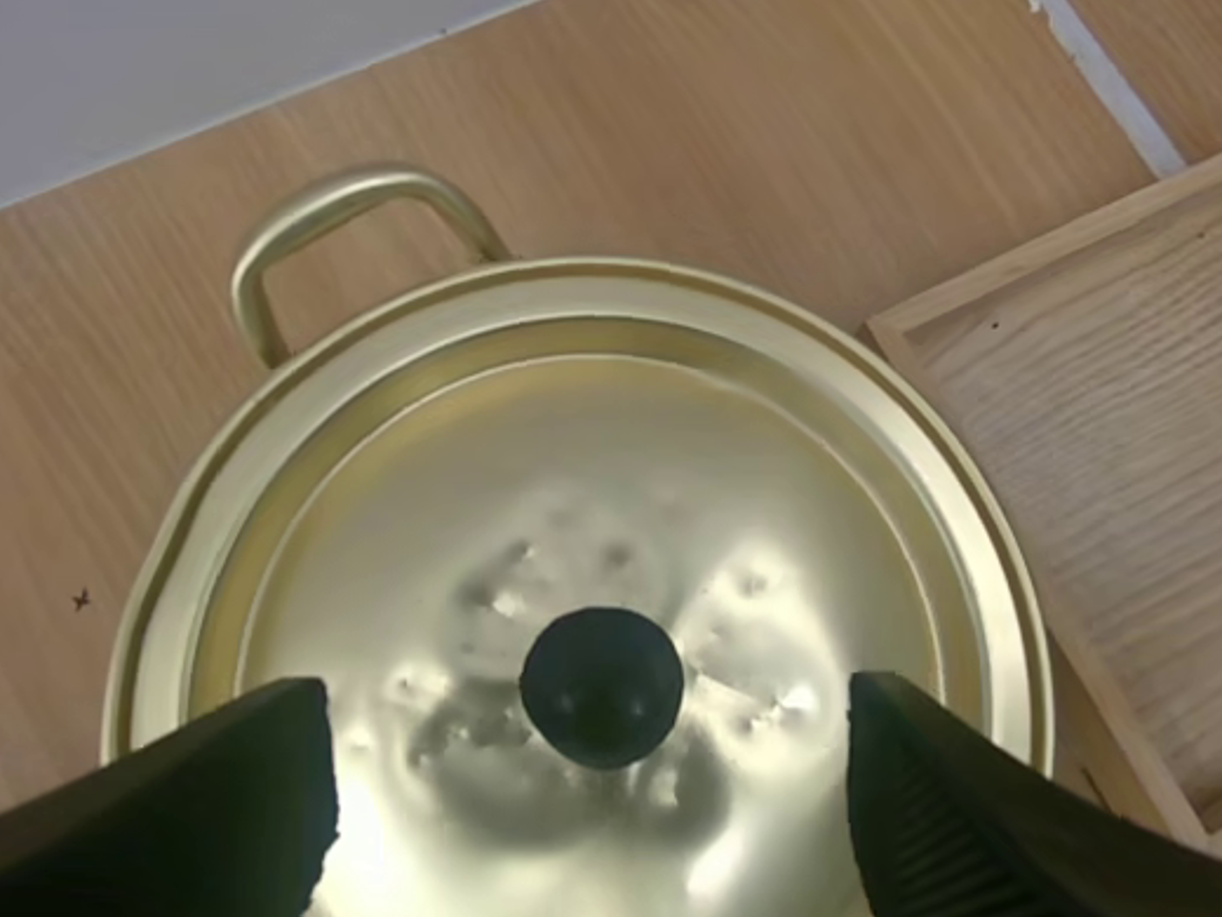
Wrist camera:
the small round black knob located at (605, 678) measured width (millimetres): 25
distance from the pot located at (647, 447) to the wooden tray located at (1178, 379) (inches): 6.8
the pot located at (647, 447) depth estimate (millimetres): 182
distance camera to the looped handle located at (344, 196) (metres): 0.169
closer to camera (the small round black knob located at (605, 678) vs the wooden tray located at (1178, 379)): small round black knob
